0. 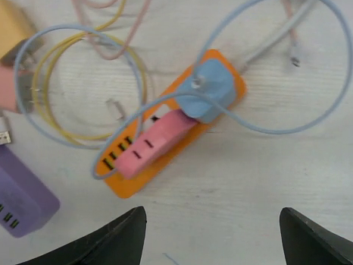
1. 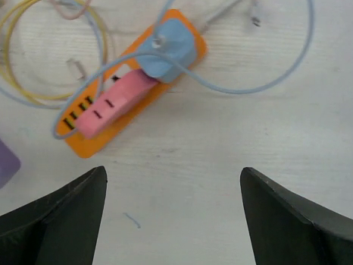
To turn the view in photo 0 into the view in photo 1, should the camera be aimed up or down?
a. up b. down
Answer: b
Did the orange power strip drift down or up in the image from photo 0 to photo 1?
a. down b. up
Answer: b
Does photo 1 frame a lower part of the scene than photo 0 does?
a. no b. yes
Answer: b
